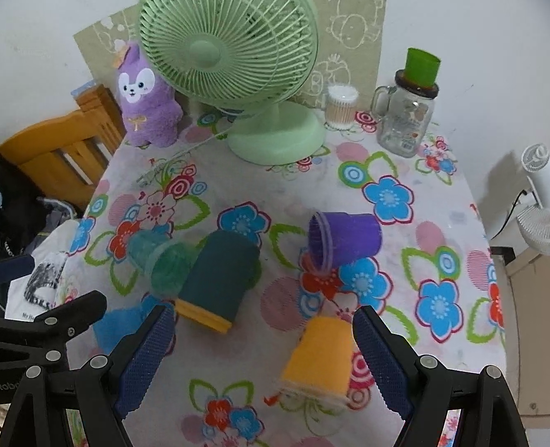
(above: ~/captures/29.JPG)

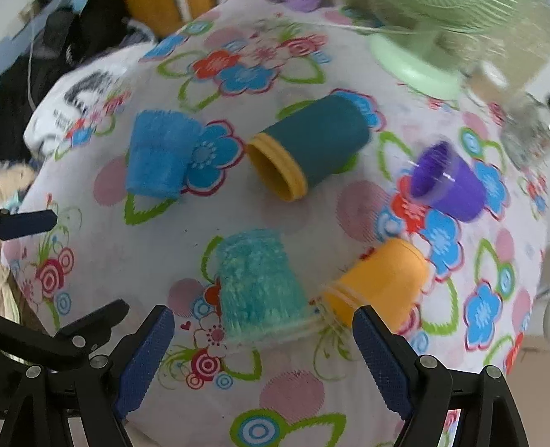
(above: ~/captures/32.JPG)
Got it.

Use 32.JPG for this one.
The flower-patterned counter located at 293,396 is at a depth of 19.4 centimetres.
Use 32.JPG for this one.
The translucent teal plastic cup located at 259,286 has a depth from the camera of 16.1 centimetres.
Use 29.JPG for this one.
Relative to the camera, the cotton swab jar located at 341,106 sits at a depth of 40.2 centimetres.
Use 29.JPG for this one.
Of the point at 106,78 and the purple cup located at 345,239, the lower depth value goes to the purple cup located at 345,239.
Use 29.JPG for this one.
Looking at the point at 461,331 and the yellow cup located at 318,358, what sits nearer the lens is the yellow cup located at 318,358.
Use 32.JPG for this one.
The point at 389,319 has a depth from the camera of 15.1 centimetres.
